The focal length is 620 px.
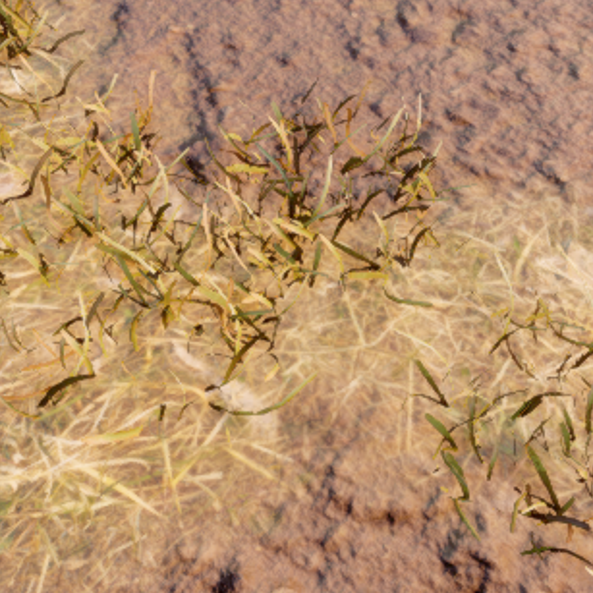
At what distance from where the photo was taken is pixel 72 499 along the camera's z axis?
2.33 meters

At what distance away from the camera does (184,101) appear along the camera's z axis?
3.98m

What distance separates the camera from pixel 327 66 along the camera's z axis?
13.5 feet

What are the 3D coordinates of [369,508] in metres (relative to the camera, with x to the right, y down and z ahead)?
(0.28, 0.80, 2.24)

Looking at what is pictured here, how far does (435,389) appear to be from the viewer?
250 cm

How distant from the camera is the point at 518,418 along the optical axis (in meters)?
2.47

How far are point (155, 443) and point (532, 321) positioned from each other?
1.68m

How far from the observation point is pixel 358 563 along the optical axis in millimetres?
2099

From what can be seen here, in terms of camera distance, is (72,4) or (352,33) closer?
(352,33)

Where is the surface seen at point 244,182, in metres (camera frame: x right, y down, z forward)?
(-0.25, -0.61, 3.54)

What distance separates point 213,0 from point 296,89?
1046mm

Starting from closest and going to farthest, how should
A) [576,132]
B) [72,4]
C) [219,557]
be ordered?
[219,557]
[576,132]
[72,4]

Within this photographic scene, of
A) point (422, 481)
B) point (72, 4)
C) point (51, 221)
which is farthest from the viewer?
point (72, 4)

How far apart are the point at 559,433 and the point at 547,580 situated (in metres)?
0.63

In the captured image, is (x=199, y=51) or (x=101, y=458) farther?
(x=199, y=51)

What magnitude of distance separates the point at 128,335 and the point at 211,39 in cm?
233

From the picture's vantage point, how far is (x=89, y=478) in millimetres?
2385

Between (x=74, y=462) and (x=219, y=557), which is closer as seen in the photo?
(x=219, y=557)

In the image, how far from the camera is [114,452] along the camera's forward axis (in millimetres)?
2458

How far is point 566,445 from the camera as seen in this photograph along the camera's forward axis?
2.28 metres

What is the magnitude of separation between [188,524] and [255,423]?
0.47 meters

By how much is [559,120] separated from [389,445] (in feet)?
8.00

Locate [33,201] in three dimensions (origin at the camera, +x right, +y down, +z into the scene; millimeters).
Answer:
(-1288, -461, 3482)
